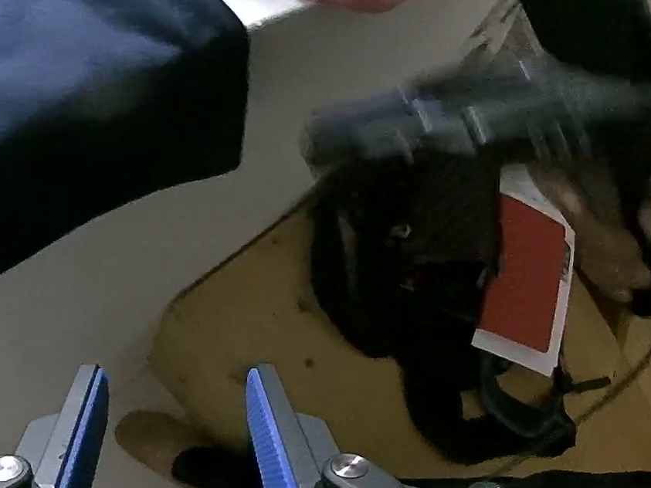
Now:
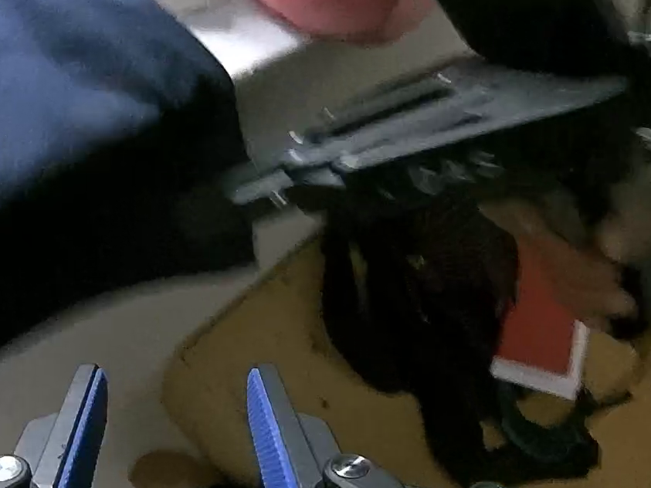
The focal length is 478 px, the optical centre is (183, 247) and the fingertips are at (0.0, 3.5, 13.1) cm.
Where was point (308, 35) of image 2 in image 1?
out of view
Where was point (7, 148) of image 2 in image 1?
[48, 78]
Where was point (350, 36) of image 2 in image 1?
[348, 2]
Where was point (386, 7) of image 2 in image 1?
out of view
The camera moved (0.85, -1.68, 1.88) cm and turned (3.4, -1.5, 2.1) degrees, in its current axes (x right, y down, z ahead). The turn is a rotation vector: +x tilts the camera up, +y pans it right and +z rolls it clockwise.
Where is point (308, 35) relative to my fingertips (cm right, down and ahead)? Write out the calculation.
In image 1: out of view, so can't triangulate
Depth ~ 16.2 cm
Right of the camera ~ 4.7 cm
Down from the camera ~ -8.0 cm
From the fingertips = (right, down, depth) - fingertips = (4.7, -8.0, 16.2) - (0.0, 3.5, 13.1) = (4.7, -11.5, 3.1) cm
Between the fingers? no
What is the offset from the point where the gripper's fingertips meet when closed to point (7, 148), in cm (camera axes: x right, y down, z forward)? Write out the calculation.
In image 1: (48, 78)
Lens distortion: significant, but it mostly cancels in the depth
Corrected for the turn = (48, 78) rotated by (-3.4, 1.5, -2.1) degrees = (58, 115)
Parallax in x = 58 - 7 = 51 px
Pixels from centre = 58 - 183 = -125 px
Depth = (focal length * move right - pixels from centre * move ahead) / parallax = (478 * 0.85 - (-125) * 1.88) / 51 = (406.3 - (-235)) / 51 = 641.3 / 51 = 12.6 cm
Right of the camera ~ -5.0 cm
Down from the camera ~ -2.8 cm
From the fingertips = (right, down, depth) - fingertips = (-5.0, -2.8, 12.6) - (0.0, 3.5, 13.1) = (-5.0, -6.3, -0.5) cm
Between the fingers? no
